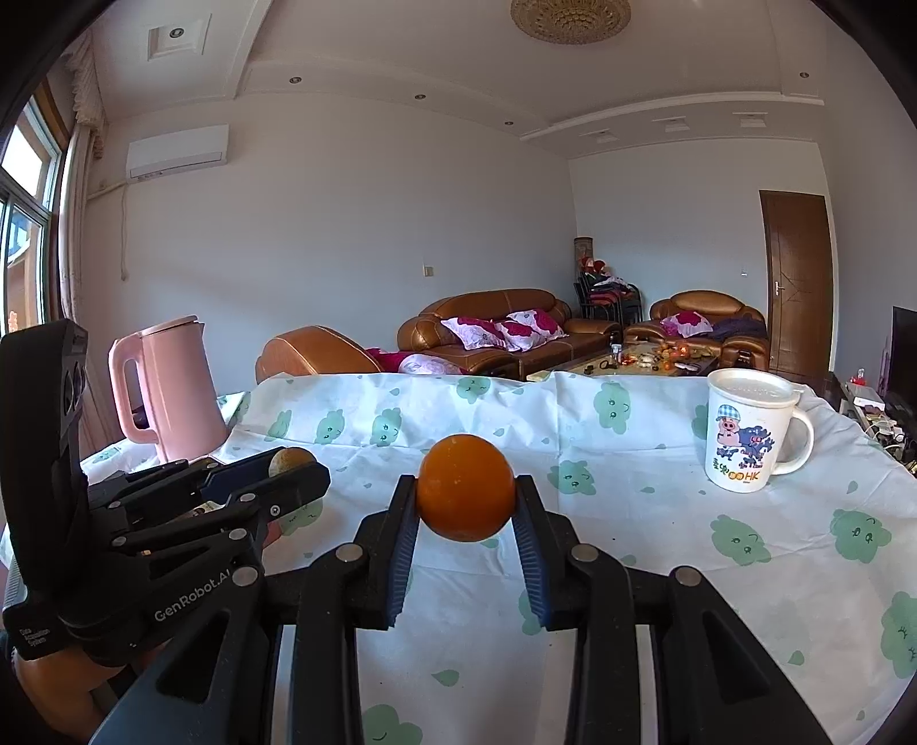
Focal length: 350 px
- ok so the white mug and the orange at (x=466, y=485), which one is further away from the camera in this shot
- The white mug
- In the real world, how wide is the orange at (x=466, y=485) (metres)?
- 0.032m
